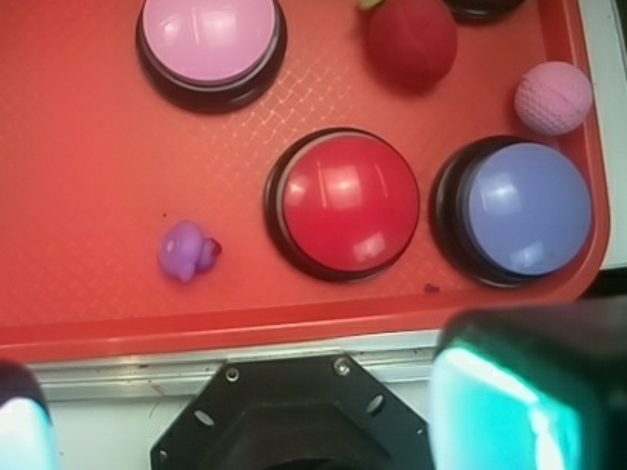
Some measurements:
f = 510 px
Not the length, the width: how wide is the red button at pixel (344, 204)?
78 mm

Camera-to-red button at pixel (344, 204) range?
264 mm

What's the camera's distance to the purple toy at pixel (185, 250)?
267 mm

